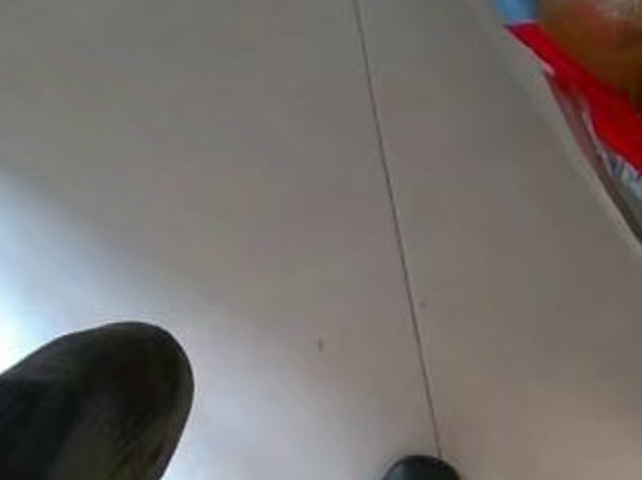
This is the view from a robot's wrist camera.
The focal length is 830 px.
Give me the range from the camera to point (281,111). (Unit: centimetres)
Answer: Maybe 67.7 cm.
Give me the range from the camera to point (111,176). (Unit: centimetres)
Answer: Maybe 69.3 cm.
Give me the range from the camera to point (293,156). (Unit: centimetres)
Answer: Maybe 66.9 cm.
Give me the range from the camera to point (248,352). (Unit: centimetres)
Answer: Maybe 65.2 cm.
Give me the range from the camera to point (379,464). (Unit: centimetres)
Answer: Maybe 62.4 cm.
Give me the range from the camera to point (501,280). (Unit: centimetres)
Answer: Maybe 62.5 cm.
